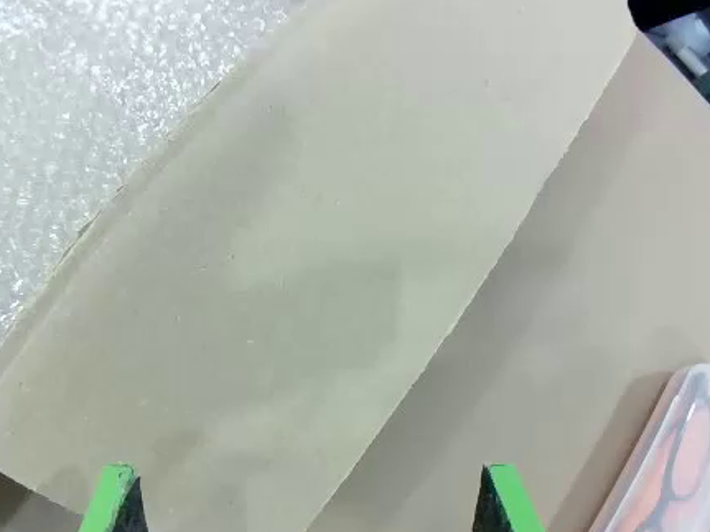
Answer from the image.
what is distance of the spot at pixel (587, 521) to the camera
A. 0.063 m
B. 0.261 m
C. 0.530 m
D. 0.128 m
B. 0.261 m
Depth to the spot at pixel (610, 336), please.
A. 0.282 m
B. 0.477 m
A. 0.282 m
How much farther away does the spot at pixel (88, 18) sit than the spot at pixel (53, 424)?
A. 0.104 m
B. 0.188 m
A. 0.104 m
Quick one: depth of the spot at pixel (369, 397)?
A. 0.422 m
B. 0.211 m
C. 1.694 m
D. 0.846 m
B. 0.211 m
